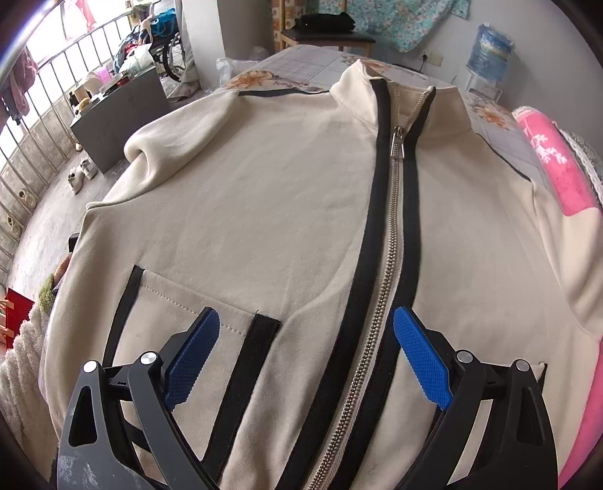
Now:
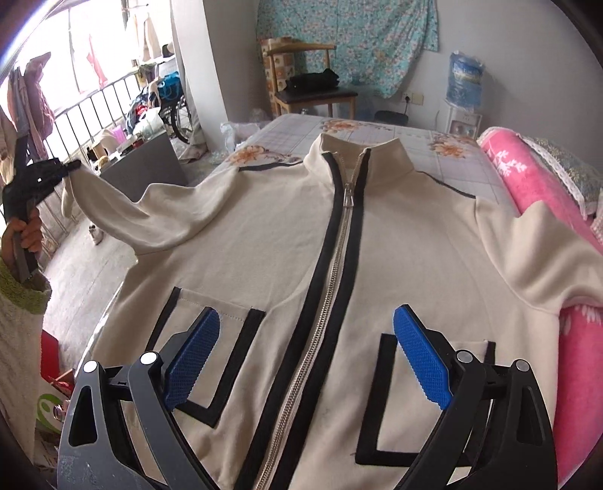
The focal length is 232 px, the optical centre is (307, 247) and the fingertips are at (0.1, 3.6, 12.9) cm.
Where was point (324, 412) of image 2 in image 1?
[370, 468]
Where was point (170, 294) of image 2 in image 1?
[129, 277]
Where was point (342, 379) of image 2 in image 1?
[398, 426]
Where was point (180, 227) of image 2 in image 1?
[149, 169]
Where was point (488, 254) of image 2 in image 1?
[547, 255]
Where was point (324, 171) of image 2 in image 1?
[363, 105]
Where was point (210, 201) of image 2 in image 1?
[194, 130]
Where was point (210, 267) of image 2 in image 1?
[187, 232]
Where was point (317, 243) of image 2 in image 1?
[360, 205]
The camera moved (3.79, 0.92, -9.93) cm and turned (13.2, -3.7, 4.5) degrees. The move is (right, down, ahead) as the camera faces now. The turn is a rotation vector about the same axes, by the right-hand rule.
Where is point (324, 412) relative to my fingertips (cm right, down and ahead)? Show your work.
Match in image 1: (370, 468)
Lens distortion: too large to triangulate
Depth by eye ≈ 14.9 cm
Right of the camera ≈ 1.3 cm
Down from the camera ≈ 13.0 cm
Offset = (right, down, depth) - fingertips = (1.3, 13.0, 14.9) - (0.1, 3.6, 12.9) = (1.2, 9.4, 2.0) cm
Between the fingers? no
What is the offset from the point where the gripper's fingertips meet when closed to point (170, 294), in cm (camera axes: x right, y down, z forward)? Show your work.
Match in image 1: (129, 277)
Lens distortion: large, but it has little effect on this depth
With the camera's turn undone = (129, 277) rotated by (-13.2, 3.7, -4.5) degrees = (146, 345)
Parallax in y = 345 - 294 = 51 px
Pixels from centre = 345 - 247 = 98 px
Depth = (focal length × move down - pixels from centre × move ahead) / parallax = (232 × 0.92 - 98 × (-9.93)) / 51 = (213.44 - (-973.14)) / 51 = 1186.58 / 51 = 23.3 cm
Right of the camera ≈ -16.1 cm
Down from the camera ≈ 5.5 cm
Offset = (right, down, depth) - fingertips = (-16.1, 5.5, 23.3) - (0.1, 3.6, 12.9) = (-16.2, 1.9, 10.4) cm
Between the fingers? no
